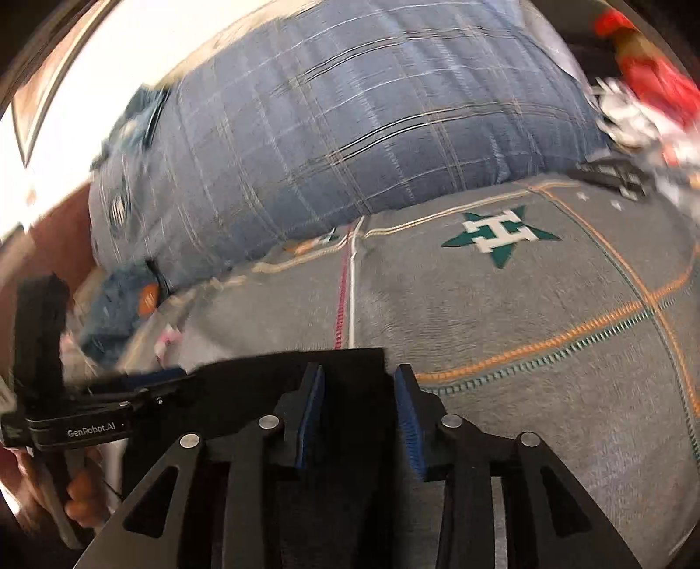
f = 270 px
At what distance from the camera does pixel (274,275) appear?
Depth: 343 mm.
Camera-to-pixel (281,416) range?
84 mm from the camera.
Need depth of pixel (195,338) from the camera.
Its depth is about 311 mm.
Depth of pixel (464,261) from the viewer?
Somewhere near 221 mm.
